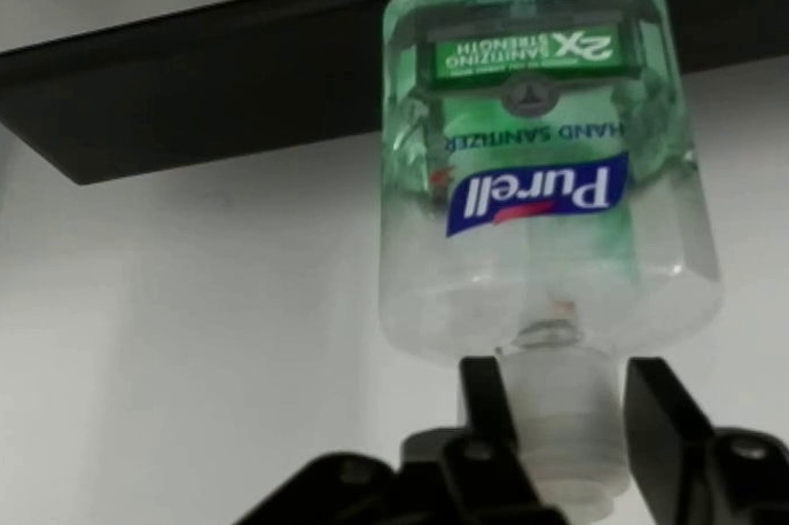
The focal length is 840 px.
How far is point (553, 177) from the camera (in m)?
0.17
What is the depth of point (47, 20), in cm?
26.0
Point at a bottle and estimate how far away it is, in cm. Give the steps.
Pixel: (548, 271)
Edges: (381, 244), (712, 244)
Apparent size = 712 - 381 = 331 px
Physical size: about 6.9 cm
Depth = focal length * physical size / apparent size = 840 * 6.9 / 331 = 17.5 cm
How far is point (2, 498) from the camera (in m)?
0.32
